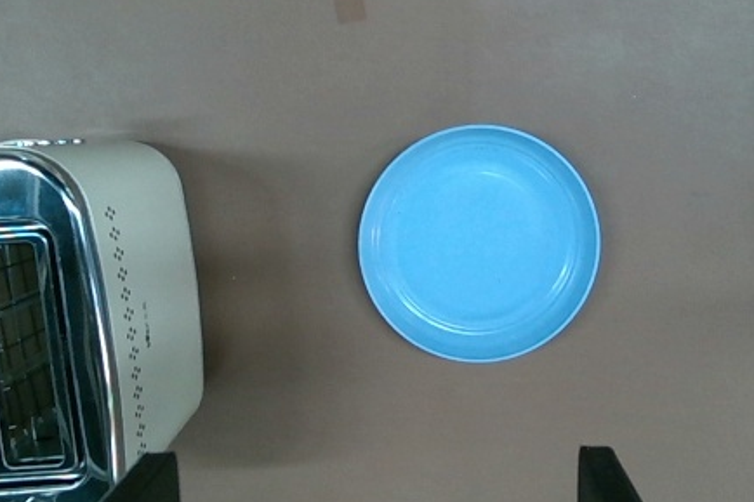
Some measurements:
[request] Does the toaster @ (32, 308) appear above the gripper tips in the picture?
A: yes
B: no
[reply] A
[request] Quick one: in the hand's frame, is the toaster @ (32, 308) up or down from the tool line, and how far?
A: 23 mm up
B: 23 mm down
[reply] B
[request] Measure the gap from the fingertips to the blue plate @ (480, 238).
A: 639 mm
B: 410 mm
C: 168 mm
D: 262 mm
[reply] B
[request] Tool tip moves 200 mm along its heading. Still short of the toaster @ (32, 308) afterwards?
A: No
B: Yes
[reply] B
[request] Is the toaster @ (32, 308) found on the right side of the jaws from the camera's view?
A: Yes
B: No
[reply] B
